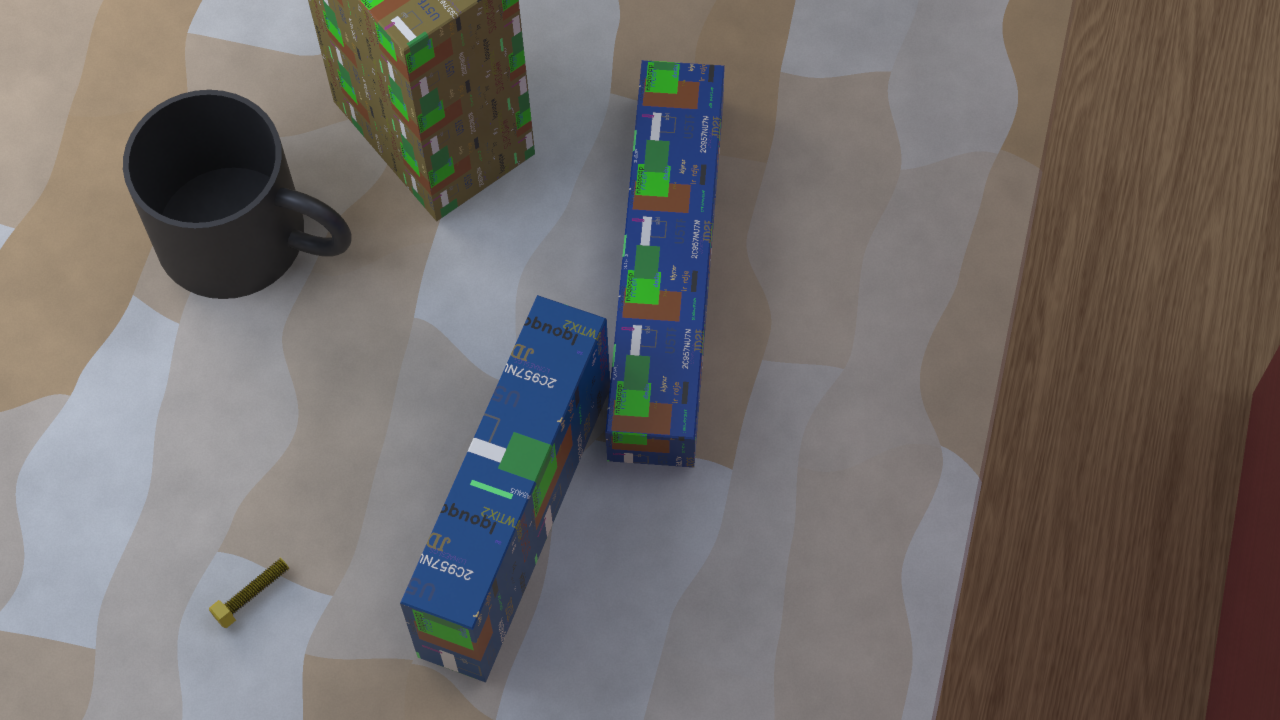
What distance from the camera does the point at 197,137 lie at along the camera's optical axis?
48.49 inches

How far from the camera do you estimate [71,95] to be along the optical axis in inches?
50.80

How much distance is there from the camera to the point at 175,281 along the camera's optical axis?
1.239m

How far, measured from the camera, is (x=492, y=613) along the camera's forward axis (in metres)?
1.103

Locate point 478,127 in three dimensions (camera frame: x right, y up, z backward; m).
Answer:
(-0.083, 0.120, -1.205)

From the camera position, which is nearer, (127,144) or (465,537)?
(465,537)

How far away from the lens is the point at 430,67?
1127mm

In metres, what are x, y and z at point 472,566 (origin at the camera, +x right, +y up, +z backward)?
(-0.078, -0.096, -1.083)

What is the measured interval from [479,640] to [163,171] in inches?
12.71

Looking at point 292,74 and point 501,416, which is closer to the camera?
point 501,416

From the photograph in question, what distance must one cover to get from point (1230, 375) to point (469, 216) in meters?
0.849

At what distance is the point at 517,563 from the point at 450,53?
24.8cm

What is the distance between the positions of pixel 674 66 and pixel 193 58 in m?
0.272

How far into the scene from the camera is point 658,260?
1.199 m

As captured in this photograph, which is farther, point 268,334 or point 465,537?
point 268,334

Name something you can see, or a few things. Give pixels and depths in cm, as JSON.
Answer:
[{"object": "mug", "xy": [216, 179], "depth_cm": 126.2}]

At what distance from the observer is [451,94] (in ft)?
3.807

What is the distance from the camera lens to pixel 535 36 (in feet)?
4.274
